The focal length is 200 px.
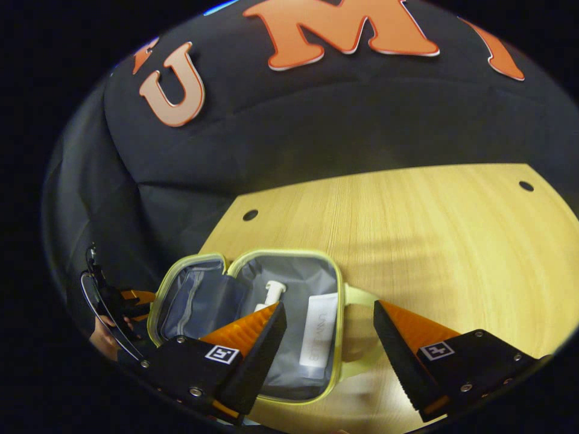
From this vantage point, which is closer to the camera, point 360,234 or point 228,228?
point 360,234

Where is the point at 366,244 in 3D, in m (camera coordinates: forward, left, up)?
(0.332, -0.140, -0.058)

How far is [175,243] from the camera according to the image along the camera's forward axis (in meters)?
0.70

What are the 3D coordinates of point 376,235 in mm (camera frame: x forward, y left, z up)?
(338, -163, -39)

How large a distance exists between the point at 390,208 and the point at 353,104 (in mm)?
268

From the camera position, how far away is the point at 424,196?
0.36 m

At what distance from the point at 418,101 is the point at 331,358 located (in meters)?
0.54

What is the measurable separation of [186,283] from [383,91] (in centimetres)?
61.1

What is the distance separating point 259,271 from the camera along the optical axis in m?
0.34

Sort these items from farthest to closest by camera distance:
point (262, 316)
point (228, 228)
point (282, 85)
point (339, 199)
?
point (228, 228) > point (339, 199) > point (282, 85) > point (262, 316)

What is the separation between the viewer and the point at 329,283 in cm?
26.9

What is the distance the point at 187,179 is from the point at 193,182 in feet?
0.09

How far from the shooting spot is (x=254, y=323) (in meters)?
0.11

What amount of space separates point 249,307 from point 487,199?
570 mm

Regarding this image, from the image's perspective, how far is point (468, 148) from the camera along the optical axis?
30.4cm

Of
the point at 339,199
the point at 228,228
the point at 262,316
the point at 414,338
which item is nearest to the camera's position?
the point at 414,338

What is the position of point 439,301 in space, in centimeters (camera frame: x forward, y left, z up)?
(19.3, -21.4, -14.4)

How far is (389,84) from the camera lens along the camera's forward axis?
0.26m

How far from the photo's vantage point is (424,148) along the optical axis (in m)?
0.36

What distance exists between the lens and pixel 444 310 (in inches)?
7.04

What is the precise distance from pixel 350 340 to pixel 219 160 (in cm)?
57.5

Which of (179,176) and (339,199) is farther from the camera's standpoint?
(179,176)

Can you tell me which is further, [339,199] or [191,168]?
[191,168]
